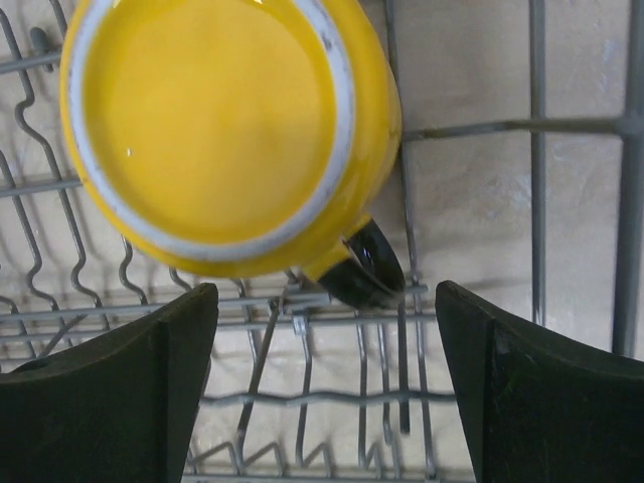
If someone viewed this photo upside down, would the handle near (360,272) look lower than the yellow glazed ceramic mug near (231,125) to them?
no

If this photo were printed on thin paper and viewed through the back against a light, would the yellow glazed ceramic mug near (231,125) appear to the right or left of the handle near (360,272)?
right

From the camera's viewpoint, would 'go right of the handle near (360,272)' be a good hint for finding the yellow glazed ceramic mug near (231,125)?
no

